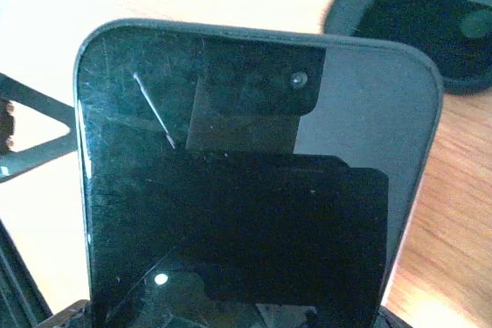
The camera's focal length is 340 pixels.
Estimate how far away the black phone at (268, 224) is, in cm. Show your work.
Physical size ≈ 7.1 cm
Endpoints: (84, 209), (400, 236)
Size in the image = √((400 − 84)² + (236 − 209)²) = 317 px
Depth = focal length × physical size / size in the image = 340 × 7.1 / 317 = 7.6 cm
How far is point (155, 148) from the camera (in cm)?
7.4
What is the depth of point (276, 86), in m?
0.069
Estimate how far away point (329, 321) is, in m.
0.083
